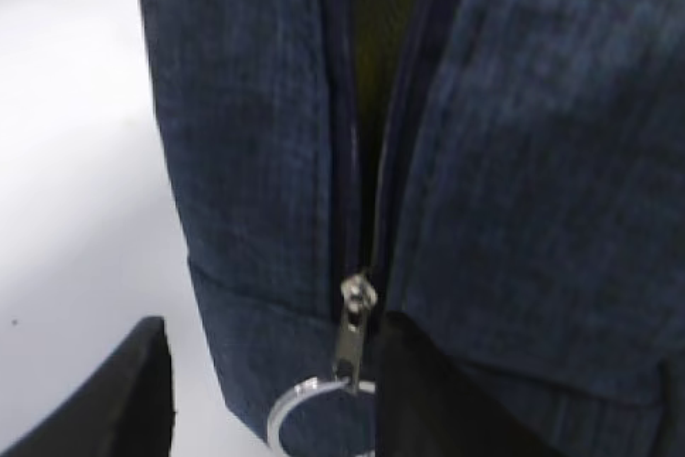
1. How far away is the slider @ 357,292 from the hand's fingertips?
about 1.1 in
